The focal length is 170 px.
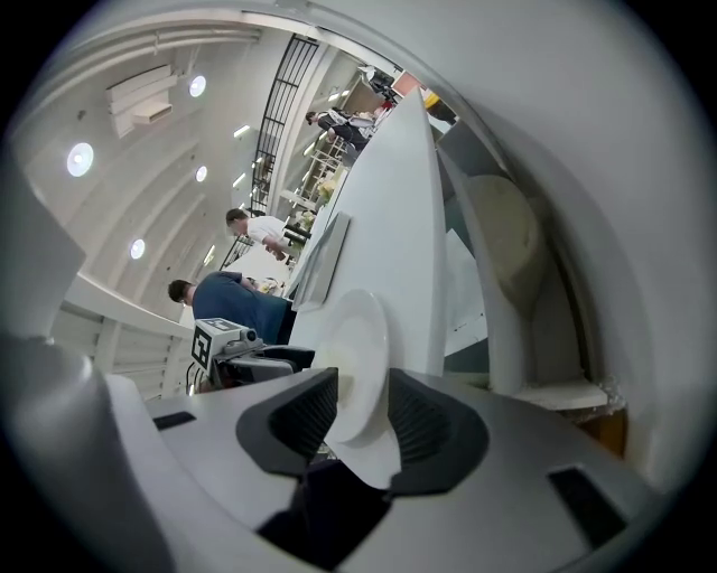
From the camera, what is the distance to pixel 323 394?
8.7cm

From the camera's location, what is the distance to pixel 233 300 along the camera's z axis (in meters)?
1.091

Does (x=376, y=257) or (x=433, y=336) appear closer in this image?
(x=433, y=336)

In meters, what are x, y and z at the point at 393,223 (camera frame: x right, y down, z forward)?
(0.037, -0.074, 0.191)

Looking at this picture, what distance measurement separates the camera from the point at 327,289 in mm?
316

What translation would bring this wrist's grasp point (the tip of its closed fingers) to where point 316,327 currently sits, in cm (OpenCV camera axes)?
(-8.3, 2.8, 21.3)

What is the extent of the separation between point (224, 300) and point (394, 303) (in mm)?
1397

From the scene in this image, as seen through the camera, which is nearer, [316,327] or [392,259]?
[392,259]

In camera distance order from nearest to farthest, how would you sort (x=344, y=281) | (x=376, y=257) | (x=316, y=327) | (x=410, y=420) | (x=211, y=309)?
(x=410, y=420) → (x=376, y=257) → (x=344, y=281) → (x=316, y=327) → (x=211, y=309)

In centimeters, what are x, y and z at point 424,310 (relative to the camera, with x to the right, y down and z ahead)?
(4.0, 1.6, 10.7)

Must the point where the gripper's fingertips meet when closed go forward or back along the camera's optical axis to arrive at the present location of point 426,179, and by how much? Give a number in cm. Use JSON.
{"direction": "forward", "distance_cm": 5.4}

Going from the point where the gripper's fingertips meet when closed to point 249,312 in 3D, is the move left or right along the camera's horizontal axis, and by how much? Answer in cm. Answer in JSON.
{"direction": "left", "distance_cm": 85.5}

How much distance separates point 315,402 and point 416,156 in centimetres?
29.7

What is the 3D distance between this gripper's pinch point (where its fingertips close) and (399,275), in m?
0.083

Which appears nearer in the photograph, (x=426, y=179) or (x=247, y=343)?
(x=426, y=179)

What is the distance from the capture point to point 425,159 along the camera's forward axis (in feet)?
0.581

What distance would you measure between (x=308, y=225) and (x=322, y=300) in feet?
3.622

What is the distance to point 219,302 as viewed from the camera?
3.382 feet

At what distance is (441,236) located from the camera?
0.394 feet

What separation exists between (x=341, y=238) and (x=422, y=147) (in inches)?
9.03

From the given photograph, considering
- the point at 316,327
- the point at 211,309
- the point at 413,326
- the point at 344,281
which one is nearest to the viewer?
the point at 413,326

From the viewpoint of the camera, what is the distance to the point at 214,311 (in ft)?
3.306

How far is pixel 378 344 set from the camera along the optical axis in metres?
0.129

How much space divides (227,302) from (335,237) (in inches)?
47.39

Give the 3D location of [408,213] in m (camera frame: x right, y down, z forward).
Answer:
(0.049, -0.078, 0.171)

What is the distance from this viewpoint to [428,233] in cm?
13.0

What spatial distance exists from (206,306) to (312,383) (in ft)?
4.721
